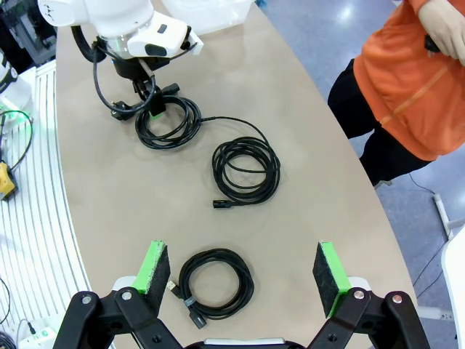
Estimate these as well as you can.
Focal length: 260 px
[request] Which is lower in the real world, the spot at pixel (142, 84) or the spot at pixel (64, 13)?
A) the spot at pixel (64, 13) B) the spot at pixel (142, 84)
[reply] B
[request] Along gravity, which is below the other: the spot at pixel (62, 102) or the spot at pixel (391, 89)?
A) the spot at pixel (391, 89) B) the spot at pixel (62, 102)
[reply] B
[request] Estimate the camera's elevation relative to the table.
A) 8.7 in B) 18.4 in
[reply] B
